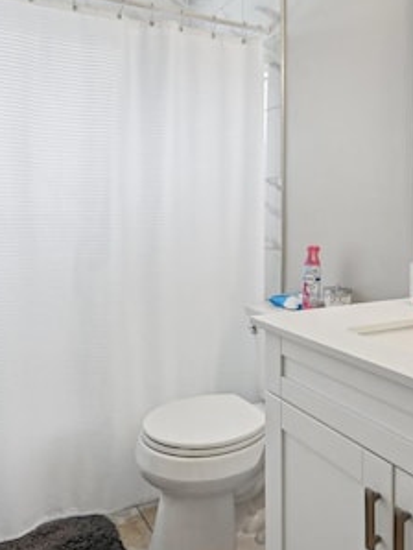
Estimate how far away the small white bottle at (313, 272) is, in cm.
168.4
